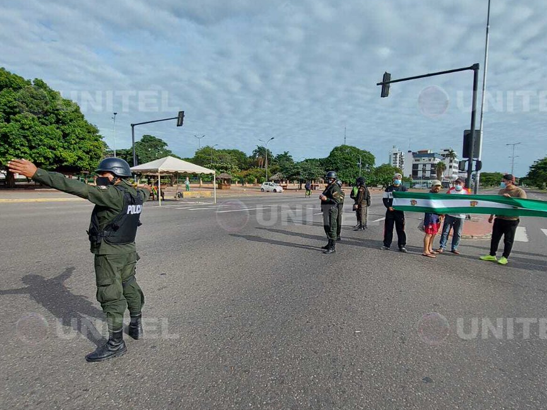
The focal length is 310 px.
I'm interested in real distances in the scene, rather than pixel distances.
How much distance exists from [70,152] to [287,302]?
3187cm

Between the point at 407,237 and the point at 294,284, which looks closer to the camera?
the point at 294,284

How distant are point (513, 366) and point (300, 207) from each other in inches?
616

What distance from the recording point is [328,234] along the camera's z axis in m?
6.50

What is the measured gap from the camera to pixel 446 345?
2850 mm

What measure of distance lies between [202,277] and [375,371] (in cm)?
304

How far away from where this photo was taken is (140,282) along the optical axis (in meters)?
4.53

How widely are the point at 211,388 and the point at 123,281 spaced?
1.25 m

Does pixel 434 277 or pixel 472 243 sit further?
pixel 472 243

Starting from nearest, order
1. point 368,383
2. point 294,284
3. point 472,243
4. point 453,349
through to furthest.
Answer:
point 368,383 → point 453,349 → point 294,284 → point 472,243

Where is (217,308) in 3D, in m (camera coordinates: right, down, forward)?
(-0.65, 1.21, 3.68)

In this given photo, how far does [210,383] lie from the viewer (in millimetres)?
2310

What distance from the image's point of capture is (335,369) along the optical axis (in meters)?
2.49

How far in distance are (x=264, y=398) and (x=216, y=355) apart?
69 cm

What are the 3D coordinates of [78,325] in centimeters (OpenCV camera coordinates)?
(-193, 120, 318)

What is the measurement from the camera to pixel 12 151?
26.2 m

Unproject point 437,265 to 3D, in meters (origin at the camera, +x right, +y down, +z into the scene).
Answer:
(3.05, 1.12, 5.63)

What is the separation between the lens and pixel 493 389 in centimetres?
222

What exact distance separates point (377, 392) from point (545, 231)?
38.2 ft

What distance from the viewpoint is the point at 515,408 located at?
2.04 metres

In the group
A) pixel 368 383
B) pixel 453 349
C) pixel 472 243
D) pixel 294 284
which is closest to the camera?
pixel 368 383

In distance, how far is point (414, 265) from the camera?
5571mm

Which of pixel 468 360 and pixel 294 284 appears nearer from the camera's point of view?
pixel 468 360
